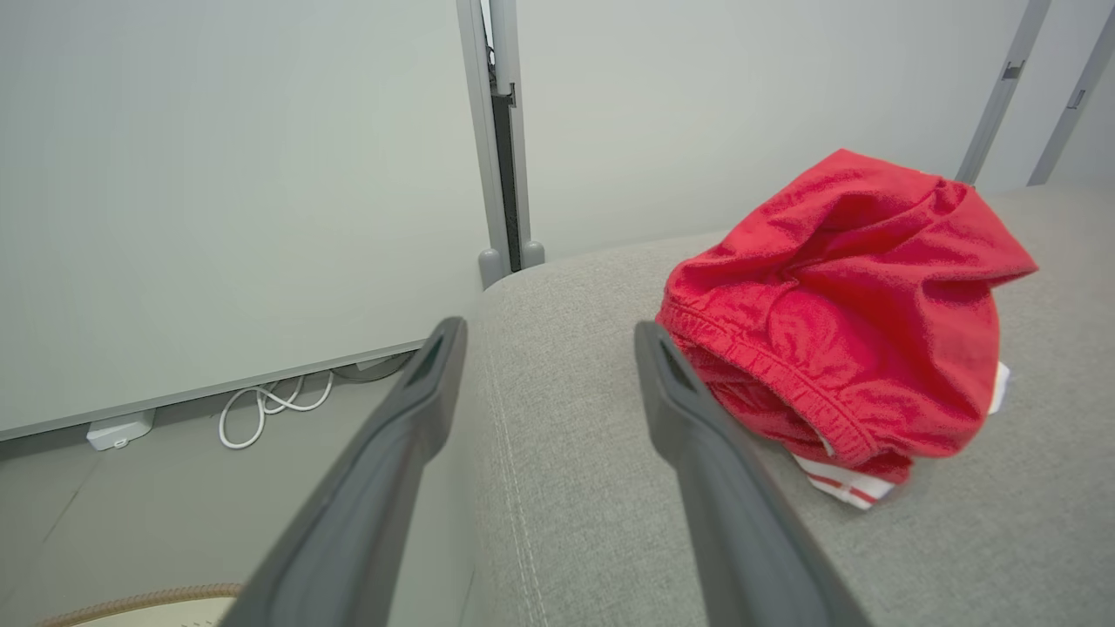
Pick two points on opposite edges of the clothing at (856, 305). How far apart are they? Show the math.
Actual size ≈ 15.4 cm
Opposite edges: (769, 199), (968, 443)
Size in the image = sqrt((968 - 769)^2 + (443 - 199)^2) = 315 px
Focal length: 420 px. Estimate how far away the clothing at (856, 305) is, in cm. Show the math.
Distance from the camera = focal length * actual size / size in the image = 420 * 15.4 / 315 = 20.5 cm
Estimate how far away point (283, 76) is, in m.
0.528
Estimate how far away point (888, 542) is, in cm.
19.2
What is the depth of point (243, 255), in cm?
63.0
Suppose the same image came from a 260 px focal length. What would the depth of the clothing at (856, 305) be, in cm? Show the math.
Distance from the camera = focal length * actual size / size in the image = 260 * 15.4 / 315 = 12.7 cm
